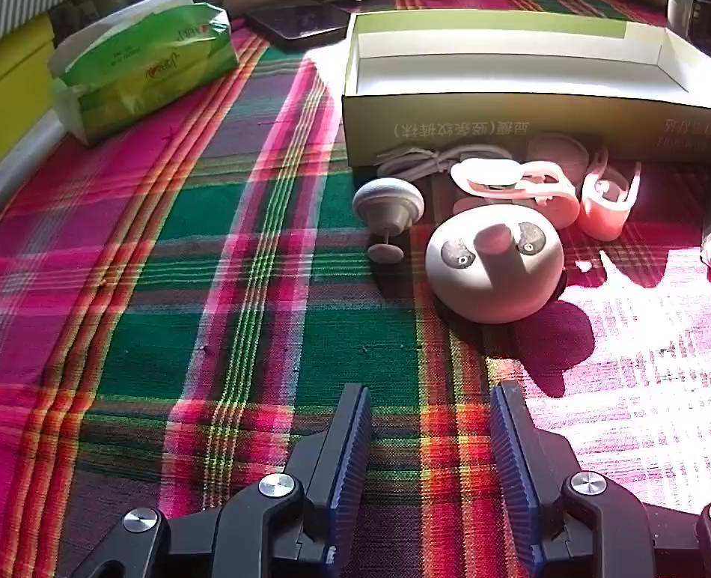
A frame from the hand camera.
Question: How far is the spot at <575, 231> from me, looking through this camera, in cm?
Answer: It's about 17 centimetres away.

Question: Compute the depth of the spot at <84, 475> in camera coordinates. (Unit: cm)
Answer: Roughly 12 centimetres from the viewpoint.

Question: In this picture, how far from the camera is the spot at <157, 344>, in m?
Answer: 0.15 metres, roughly.

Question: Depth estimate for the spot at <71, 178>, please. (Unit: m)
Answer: Somewhere near 0.25 metres.

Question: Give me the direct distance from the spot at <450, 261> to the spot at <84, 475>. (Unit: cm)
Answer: Looks like 14 centimetres.

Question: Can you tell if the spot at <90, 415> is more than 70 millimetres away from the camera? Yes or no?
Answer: Yes.

